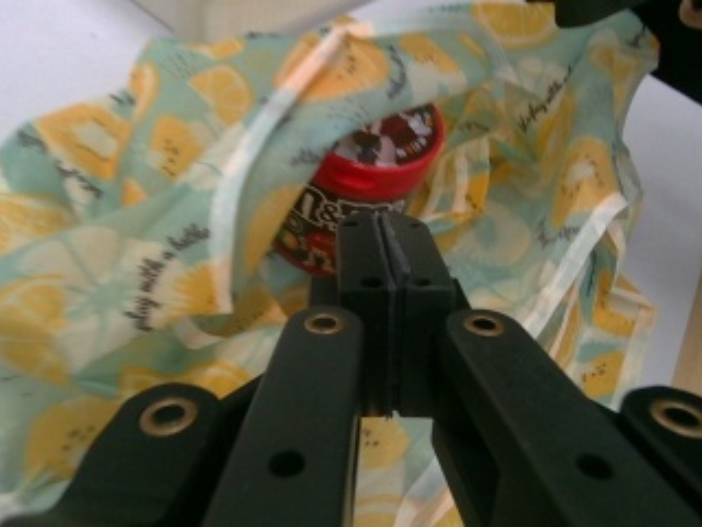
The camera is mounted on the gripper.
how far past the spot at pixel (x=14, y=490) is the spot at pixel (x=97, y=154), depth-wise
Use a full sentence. Depth-wise, the spot at pixel (x=97, y=154) exceeds the spot at pixel (x=14, y=490) by 0.089 m.
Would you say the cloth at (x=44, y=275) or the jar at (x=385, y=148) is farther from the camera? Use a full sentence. From the camera's viewpoint, the farther of the cloth at (x=44, y=275) and the jar at (x=385, y=148) is the jar.
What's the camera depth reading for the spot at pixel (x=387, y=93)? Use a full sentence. In camera coordinates, the spot at pixel (x=387, y=93) has a depth of 0.170 m.
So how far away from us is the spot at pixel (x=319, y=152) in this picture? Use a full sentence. In camera coordinates, the spot at pixel (x=319, y=152) has a depth of 0.157 m.
